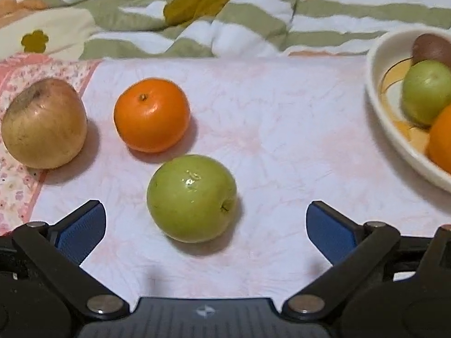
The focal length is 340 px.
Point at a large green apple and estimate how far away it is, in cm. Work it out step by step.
Location: (193, 192)
Edges: (146, 198), (236, 198)
Size in the image = 236 − 146 = 90 px
Real size ≈ 5.3 cm
Depth = focal length × real size ÷ size in the image = 340 × 5.3 ÷ 90 = 20.0 cm
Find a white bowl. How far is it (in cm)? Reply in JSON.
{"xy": [392, 48], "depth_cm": 28.6}
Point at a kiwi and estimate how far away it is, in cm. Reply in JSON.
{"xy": [430, 47], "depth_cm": 25.7}
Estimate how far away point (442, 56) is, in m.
0.250
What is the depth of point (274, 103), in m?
0.286
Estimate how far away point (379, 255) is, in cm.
7.2
